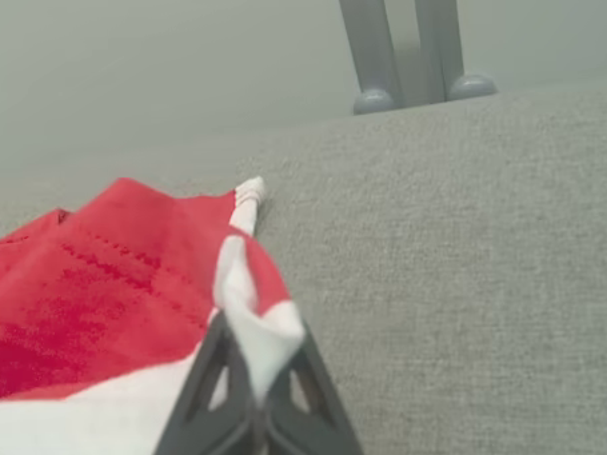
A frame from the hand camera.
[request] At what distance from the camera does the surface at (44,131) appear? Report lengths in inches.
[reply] Close to 29.1 inches.
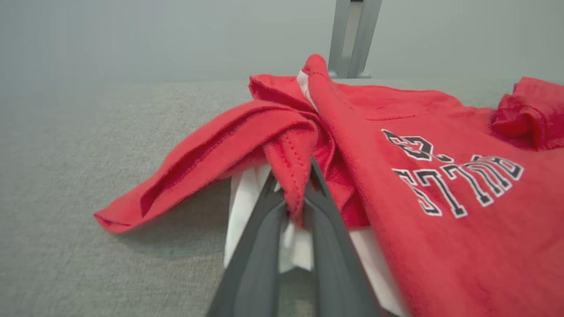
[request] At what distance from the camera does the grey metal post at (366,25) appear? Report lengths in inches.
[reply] Close to 20.2 inches.
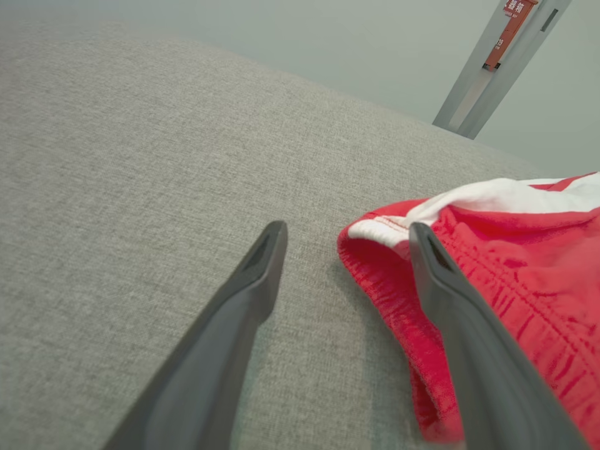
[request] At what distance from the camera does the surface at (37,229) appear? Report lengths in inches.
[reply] Close to 5.2 inches.
